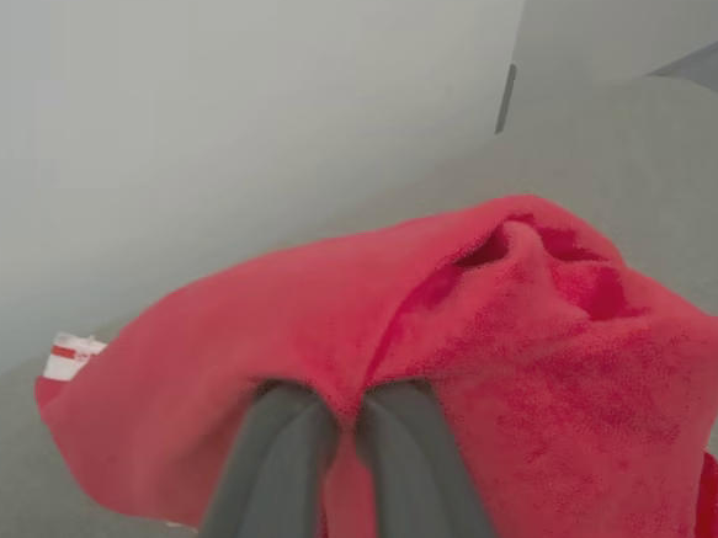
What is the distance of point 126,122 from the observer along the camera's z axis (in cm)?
44.3

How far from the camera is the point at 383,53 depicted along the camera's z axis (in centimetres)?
55.0

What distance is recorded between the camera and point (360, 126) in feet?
1.974

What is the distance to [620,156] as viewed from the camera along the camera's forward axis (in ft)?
1.744

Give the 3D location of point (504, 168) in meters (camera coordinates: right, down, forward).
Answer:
(0.126, -0.088, 0.523)

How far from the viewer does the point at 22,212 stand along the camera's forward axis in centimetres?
44.4

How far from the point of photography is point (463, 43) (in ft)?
1.992

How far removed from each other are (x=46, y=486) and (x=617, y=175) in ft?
1.568

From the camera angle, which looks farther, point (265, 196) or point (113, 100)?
point (265, 196)

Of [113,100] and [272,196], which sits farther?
[272,196]

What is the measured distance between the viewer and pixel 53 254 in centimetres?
48.8

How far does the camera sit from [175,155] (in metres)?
0.491

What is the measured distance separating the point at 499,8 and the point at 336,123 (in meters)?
0.214

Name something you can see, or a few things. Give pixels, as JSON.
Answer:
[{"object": "garment", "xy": [528, 344]}]

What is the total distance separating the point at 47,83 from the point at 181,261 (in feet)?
0.744

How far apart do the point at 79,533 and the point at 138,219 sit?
259 millimetres

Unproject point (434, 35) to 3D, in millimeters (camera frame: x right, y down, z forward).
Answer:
(73, -230, 572)
